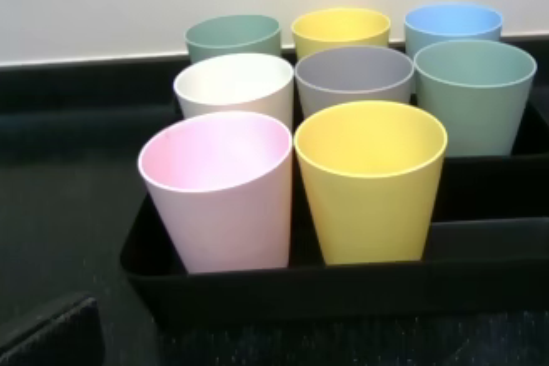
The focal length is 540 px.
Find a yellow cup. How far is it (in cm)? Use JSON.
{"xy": [369, 144], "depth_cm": 31.7}
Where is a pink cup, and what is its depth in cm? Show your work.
Location: (214, 161)
Endpoints: (215, 112), (215, 271)
Apparent size = 271 - 112 = 159 px
Actual size ~ 9.0 cm
Depth = focal length * actual size / apparent size = 540 * 9.0 / 159 = 30.6 cm
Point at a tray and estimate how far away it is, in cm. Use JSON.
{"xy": [533, 238], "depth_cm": 33.9}
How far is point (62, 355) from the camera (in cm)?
8.4
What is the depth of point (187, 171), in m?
0.30
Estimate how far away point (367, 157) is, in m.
0.32
